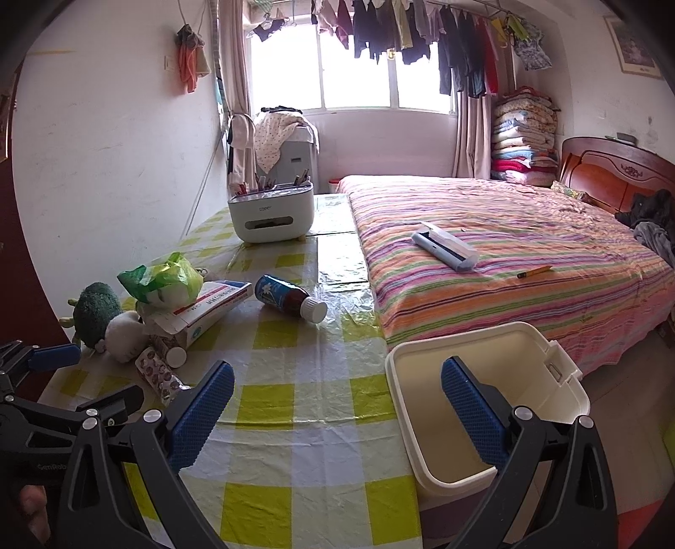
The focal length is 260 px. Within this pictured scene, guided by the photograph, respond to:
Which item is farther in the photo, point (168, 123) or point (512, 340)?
point (168, 123)

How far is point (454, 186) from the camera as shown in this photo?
1.13 meters

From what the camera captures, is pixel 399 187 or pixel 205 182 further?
pixel 205 182

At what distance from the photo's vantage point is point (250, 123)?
4.754 ft

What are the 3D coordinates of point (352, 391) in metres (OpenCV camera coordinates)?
(0.014, 0.102, 0.240)

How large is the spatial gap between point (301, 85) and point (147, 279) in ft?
9.19

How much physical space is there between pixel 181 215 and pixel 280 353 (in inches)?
43.04

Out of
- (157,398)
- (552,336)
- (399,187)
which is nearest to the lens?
(157,398)

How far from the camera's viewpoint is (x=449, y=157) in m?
2.49

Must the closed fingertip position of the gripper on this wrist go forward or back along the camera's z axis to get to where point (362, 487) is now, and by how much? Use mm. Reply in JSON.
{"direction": "forward", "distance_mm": 25}

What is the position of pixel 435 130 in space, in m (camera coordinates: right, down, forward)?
(1.087, -1.731, 2.353)

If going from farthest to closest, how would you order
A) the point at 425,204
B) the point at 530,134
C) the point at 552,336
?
the point at 530,134, the point at 425,204, the point at 552,336

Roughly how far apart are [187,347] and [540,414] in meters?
0.48

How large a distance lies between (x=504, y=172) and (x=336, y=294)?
2.67 meters

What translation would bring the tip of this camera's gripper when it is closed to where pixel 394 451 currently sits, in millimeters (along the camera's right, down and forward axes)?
(46, 99, 50)

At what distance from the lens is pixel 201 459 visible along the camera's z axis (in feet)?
0.56

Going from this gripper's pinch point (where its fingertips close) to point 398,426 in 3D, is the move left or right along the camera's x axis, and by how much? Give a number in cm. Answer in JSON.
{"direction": "right", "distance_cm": 5.3}

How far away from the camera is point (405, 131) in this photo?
7.802 feet

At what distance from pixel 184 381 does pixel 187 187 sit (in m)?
1.18

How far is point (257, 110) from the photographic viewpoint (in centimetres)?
197.1

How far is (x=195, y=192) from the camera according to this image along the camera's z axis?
1164 millimetres

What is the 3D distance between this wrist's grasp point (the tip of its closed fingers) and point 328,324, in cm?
20.2

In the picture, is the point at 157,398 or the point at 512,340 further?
the point at 512,340

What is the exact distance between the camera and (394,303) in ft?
1.26

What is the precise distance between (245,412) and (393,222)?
583 millimetres

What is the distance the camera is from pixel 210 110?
3.972 feet

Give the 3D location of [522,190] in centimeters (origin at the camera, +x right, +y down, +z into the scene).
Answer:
(116.8, -60.8, 125.0)
